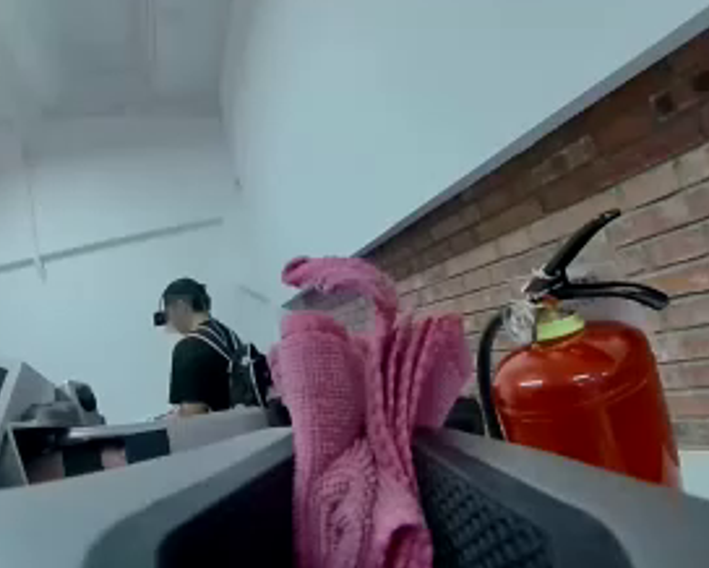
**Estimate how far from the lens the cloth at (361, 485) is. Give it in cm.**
Its depth is about 9.0 cm.

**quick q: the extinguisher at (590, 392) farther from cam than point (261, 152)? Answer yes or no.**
no

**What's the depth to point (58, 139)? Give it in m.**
I'd say 2.201 m.

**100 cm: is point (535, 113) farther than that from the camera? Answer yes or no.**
no

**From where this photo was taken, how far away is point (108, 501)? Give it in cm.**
About 6.2 cm from the camera.

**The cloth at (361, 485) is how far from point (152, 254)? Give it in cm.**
264.8 cm

